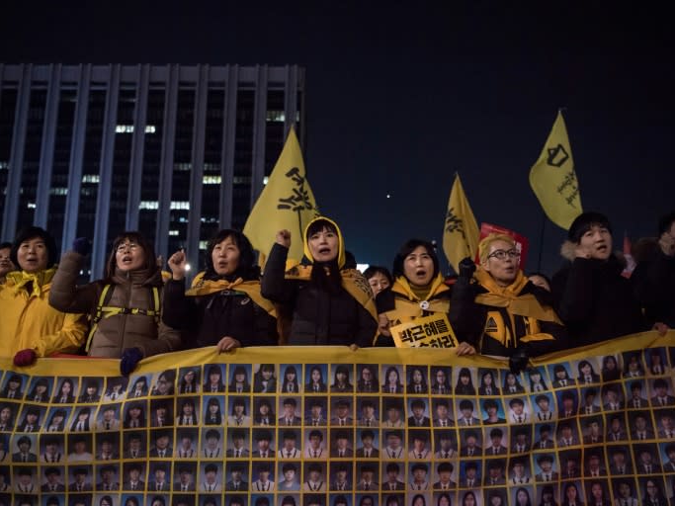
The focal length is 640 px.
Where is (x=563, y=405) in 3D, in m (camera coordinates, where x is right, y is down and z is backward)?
(1.33, 0.90, -3.77)

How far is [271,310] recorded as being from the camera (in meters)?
4.78

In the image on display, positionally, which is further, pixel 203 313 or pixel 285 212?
pixel 285 212

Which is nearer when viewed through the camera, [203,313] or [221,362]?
[221,362]

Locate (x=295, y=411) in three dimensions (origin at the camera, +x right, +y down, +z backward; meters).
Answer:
(-0.24, 0.92, -3.68)

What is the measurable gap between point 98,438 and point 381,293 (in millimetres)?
2334

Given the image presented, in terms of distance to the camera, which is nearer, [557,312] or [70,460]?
[70,460]

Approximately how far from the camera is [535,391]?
12.6 feet

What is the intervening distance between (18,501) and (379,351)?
2225 millimetres

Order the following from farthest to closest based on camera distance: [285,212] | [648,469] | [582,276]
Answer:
[285,212] > [582,276] > [648,469]

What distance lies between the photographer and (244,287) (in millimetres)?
4735

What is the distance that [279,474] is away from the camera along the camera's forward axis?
355 cm

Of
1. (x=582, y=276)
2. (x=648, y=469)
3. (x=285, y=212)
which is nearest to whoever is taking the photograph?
(x=648, y=469)

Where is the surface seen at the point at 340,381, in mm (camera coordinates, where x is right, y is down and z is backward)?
(18, 765, -3784)

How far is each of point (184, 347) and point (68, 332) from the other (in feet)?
2.80

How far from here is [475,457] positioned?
11.9 feet

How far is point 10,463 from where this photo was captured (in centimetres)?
365

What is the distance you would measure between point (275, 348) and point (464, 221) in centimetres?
812

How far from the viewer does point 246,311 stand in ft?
15.3

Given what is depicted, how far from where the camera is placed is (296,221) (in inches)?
359

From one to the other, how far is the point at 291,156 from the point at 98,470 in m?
6.55

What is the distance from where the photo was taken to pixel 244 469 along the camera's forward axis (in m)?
3.56

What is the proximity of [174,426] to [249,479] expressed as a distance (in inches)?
21.5
